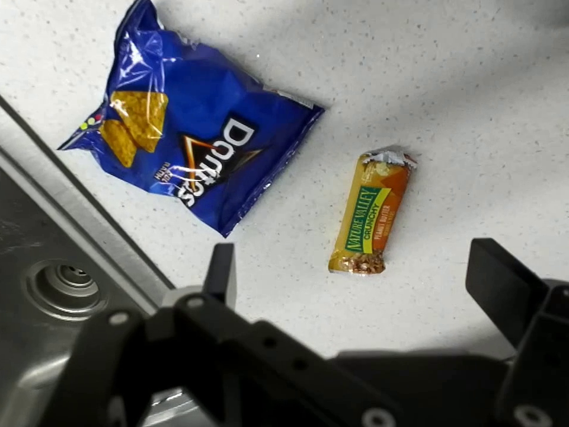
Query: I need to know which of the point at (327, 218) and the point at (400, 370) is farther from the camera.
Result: point at (327, 218)
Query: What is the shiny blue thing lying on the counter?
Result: It's a bag of Doritos chips.
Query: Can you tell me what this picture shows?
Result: A black gripper is held over a speckled white counter with a blue bag of Doritos and a Nature Valley granola bar on it, next to a metal sink.
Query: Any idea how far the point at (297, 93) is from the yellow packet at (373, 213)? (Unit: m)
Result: 0.117
